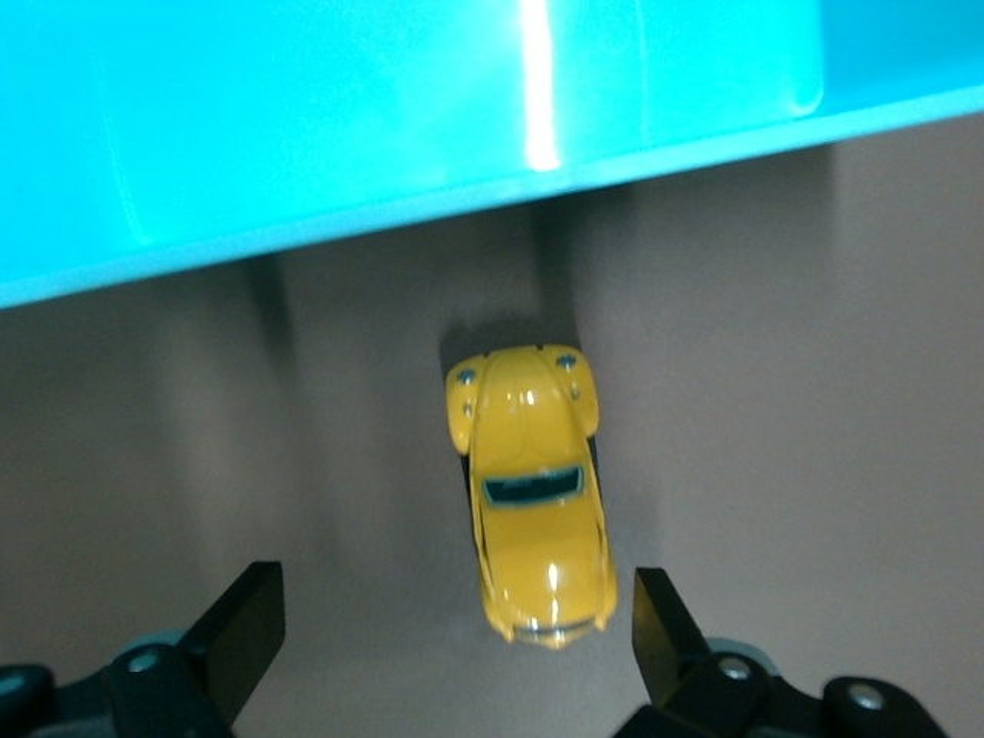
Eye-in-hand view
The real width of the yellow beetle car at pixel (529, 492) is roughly 0.039 m.
